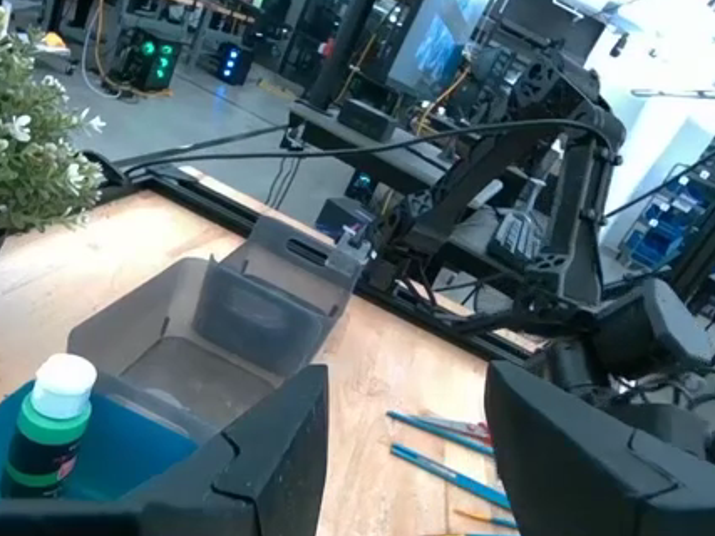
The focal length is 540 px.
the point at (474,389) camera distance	0.70 m.
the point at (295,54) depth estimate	5.09 m.
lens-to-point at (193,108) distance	4.43 m.
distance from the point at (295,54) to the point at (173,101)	1.33 m.
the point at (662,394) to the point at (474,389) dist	0.28 m.
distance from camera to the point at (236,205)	0.84 m.
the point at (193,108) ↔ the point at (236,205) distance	3.95 m.
